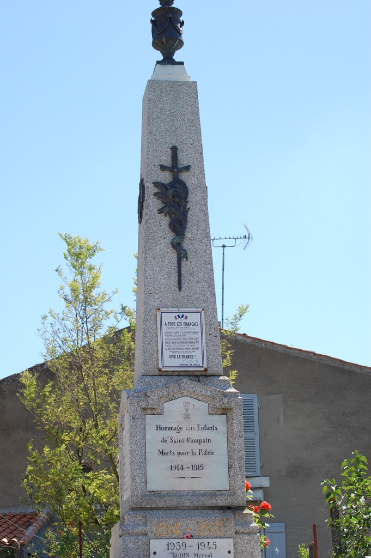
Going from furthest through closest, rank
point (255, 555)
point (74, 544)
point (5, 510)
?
1. point (5, 510)
2. point (74, 544)
3. point (255, 555)

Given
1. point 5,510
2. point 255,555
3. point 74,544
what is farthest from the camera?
point 5,510

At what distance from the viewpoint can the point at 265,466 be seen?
13.6 metres

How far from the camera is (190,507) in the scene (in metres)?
6.43

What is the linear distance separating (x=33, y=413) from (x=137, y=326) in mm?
6375

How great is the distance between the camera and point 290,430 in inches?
544

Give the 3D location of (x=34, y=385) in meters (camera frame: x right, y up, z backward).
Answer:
(-2.00, -1.41, -10.69)

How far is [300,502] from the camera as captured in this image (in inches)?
530

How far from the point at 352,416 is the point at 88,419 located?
17.9 ft

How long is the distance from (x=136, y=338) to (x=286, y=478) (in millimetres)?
7101

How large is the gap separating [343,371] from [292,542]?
3108mm

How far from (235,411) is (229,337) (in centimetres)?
440

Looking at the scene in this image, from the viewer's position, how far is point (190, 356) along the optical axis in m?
6.92

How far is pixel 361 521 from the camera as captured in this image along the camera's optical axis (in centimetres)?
748

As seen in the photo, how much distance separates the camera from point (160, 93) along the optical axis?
757 cm

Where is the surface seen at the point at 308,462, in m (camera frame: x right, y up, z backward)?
(2.07, -3.11, -13.66)

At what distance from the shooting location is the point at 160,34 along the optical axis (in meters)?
7.80

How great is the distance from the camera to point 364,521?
7449mm

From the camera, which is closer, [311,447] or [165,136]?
[165,136]

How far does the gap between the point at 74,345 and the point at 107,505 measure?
219 centimetres

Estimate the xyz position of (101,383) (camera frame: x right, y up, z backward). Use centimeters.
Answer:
(-110, -135, -1049)

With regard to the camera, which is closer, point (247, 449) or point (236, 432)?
point (236, 432)

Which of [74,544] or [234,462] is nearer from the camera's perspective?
[234,462]
